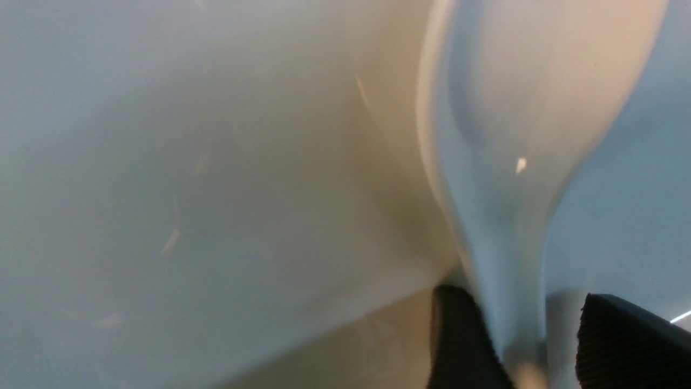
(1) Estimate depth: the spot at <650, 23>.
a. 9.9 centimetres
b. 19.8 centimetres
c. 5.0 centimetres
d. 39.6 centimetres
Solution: a
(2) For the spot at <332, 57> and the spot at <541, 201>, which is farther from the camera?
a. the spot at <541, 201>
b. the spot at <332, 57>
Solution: a
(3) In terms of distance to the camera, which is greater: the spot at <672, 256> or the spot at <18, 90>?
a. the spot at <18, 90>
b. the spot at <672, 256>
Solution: b
